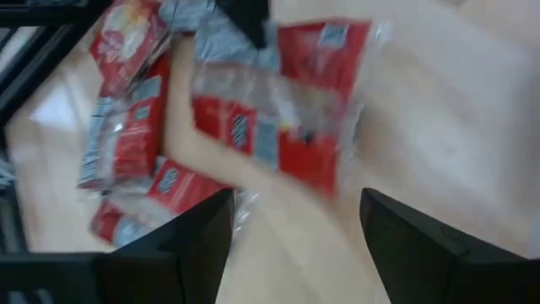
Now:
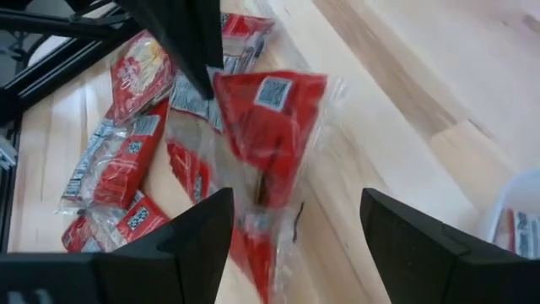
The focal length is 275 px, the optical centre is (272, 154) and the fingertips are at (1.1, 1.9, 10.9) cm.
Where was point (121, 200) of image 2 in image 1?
[144, 167]
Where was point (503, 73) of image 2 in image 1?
out of view
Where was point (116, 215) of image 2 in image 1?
[142, 185]
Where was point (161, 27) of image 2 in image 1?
out of view
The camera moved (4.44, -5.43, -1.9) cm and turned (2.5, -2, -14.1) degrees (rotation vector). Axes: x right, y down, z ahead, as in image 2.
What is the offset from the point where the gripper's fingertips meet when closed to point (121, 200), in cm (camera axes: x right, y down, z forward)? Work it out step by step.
Match in image 1: (144, 167)
Lens distortion: small
Corrected for the turn = (144, 167) rotated by (-2.5, 2, 14.1) degrees = (155, 149)
Shift in y = 149 - 200 = -51 px
Pixels from centre = 149 - 154 = -5 px
Depth = (focal length * move down - pixels from centre * move ahead) / shift = (275 * (-5.43) - (-5) * (-1.9)) / (-51) = (-1493.25 - 9.5) / (-51) = -1502.75 / (-51) = 29.5 cm
Right of the camera ≈ -16.4 cm
Down from the camera ≈ 5.0 cm
From the fingertips = (right, down, depth) - fingertips = (-16.4, 5.0, 29.5) - (1.1, 1.9, 10.9) = (-17.5, 3.1, 18.6) cm
Would closing now pinch that exact spot? no
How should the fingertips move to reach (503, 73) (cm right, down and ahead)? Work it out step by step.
Match in image 1: out of view, so can't triangulate
Depth by eye ≈ 21.0 cm
Right of the camera ≈ 17.9 cm
Down from the camera ≈ -6.2 cm
From the fingertips = (right, down, depth) - fingertips = (17.9, -6.2, 21.0) - (1.1, 1.9, 10.9) = (16.8, -8.1, 10.1) cm
Would closing now pinch that exact spot? no
